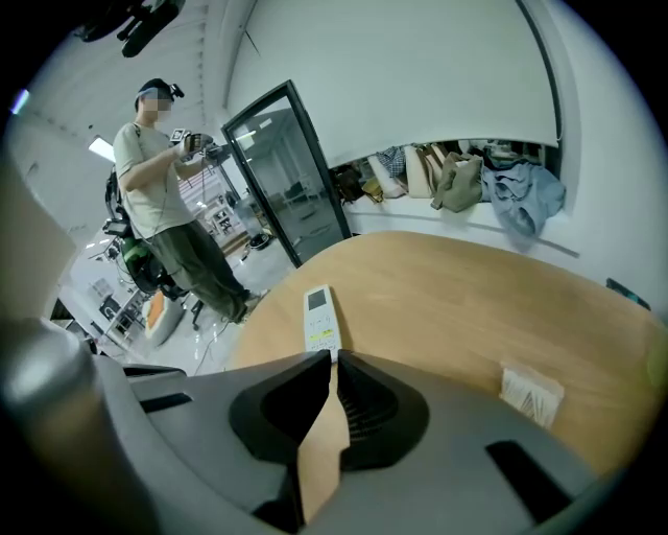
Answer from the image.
Could you estimate how far the surface at (279, 284) is from the camera?
1. 18.1cm 2. 85.5cm 3. 8.3cm 4. 39.3cm
-> 4. 39.3cm
Let me know the depth of the remote at (321, 320).
1. 23.3cm 2. 39.6cm
-> 1. 23.3cm
Camera distance of the surface at (450, 288)?
1. 4.7cm 2. 9.9cm 3. 20.9cm 4. 2.3cm
-> 3. 20.9cm
Of the surface at (244, 257) and the surface at (457, 363), which is a longer way from the camera?
1. the surface at (457, 363) 2. the surface at (244, 257)
-> 2. the surface at (244, 257)
which is nearer, the surface at (463, 186) or the surface at (464, 224)
1. the surface at (464, 224) 2. the surface at (463, 186)
-> 2. the surface at (463, 186)
distance from camera to the surface at (339, 311)?
1. 13.7cm 2. 25.8cm
-> 2. 25.8cm
how far away is the surface at (457, 363) from the remote at (321, 320)
1. 81.1cm 2. 38.8cm 3. 18.6cm
-> 3. 18.6cm
